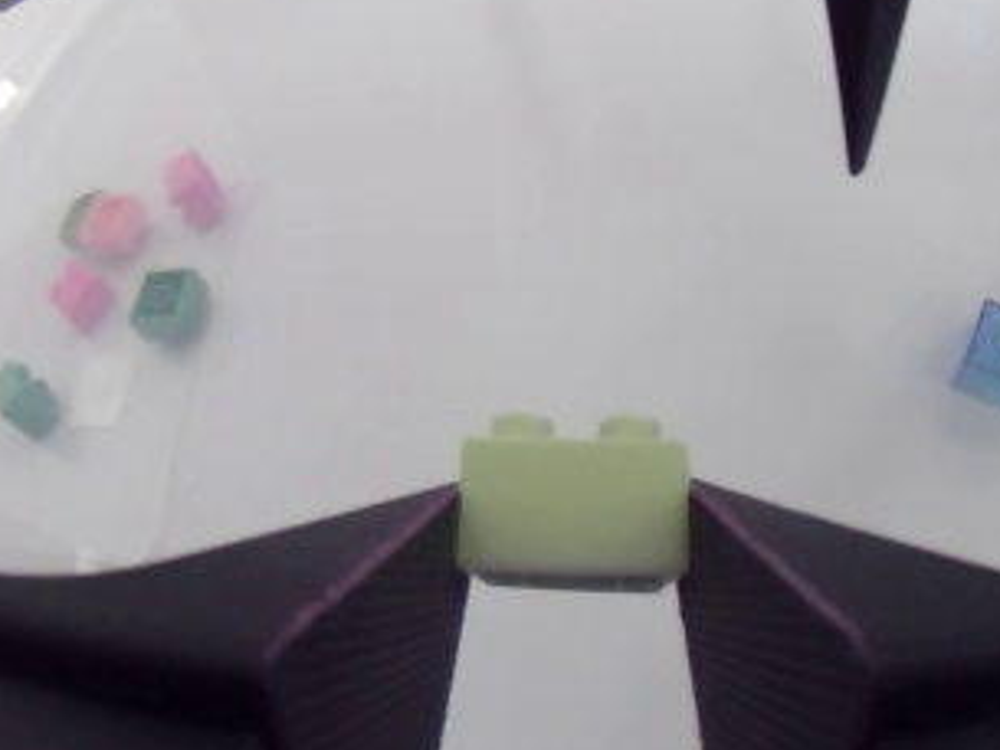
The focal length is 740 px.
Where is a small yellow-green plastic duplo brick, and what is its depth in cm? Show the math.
Pixel: (575, 502)
Edges: (572, 440), (572, 578)
Apparent span = 578 - 440 = 138 px
Actual span ≈ 1.9 cm
Depth = focal length · actual span / apparent span = 740 · 1.9 / 138 = 10.2 cm
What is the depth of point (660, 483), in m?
0.100
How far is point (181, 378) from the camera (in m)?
0.323
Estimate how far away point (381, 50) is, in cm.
44.6
